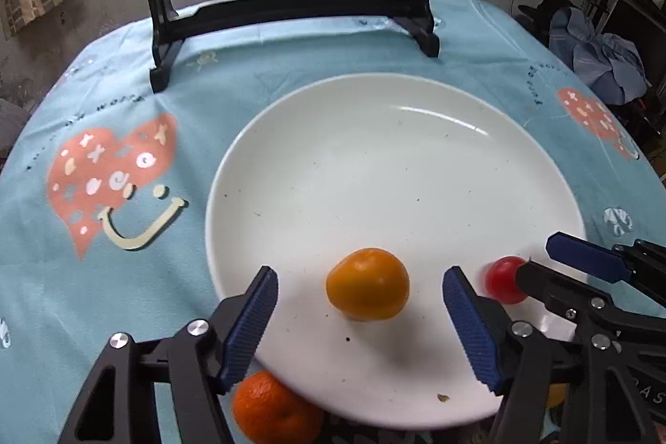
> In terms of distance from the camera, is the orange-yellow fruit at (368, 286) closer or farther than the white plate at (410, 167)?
closer
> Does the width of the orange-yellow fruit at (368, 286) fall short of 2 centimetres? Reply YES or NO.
NO
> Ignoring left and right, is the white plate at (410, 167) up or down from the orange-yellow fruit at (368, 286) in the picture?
up
